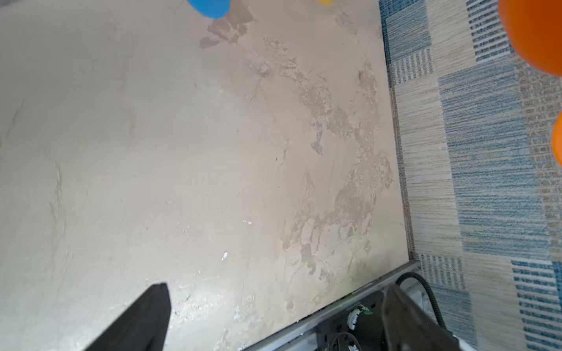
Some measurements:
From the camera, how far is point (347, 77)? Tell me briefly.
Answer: The depth is 565mm.
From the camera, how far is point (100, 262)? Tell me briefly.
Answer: The depth is 253mm.
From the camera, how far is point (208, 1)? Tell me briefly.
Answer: The depth is 343mm.
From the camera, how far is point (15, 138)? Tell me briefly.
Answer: The depth is 216mm.
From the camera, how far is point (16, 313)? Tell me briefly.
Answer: The depth is 215mm.
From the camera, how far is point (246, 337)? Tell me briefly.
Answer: The depth is 354mm.
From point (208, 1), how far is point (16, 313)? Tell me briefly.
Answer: Straight line: 368mm.
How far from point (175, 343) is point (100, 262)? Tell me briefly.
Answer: Best guess: 115mm.
